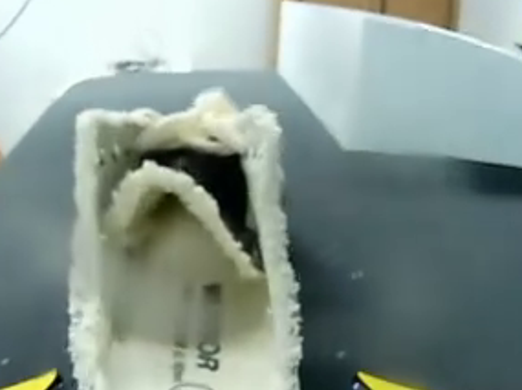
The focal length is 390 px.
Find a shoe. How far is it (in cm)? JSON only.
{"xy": [184, 306], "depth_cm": 16.6}
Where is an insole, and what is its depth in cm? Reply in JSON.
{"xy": [193, 370], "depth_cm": 13.9}
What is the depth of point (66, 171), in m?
0.339
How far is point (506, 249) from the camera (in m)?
0.242
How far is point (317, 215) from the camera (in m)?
0.277
